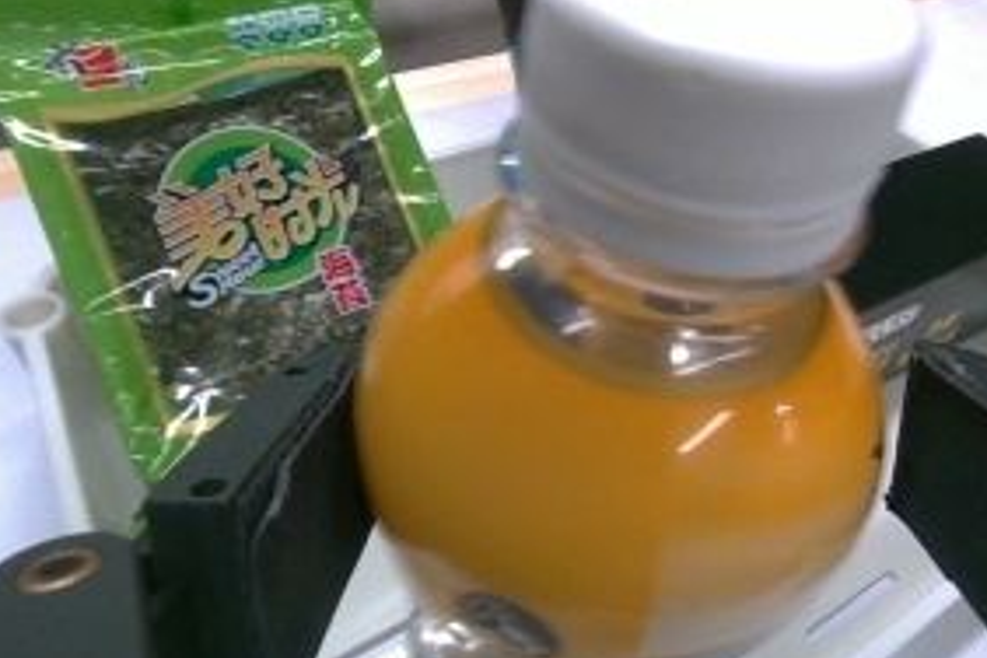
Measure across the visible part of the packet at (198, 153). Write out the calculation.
True size ≈ 10.7 cm
Edge pixels: (43, 224), (387, 67)
Size in pixels = √((387 − 43)² + (224 − 67)²) = 378 px
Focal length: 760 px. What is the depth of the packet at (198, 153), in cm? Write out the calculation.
Depth = focal length × true size / size in pixels = 760 × 10.7 / 378 = 21.5 cm
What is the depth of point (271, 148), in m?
0.225
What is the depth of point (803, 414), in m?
0.065
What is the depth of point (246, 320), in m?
0.213
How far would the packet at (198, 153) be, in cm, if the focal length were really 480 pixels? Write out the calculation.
Depth = focal length × true size / size in pixels = 480 × 10.7 / 378 = 13.6 cm
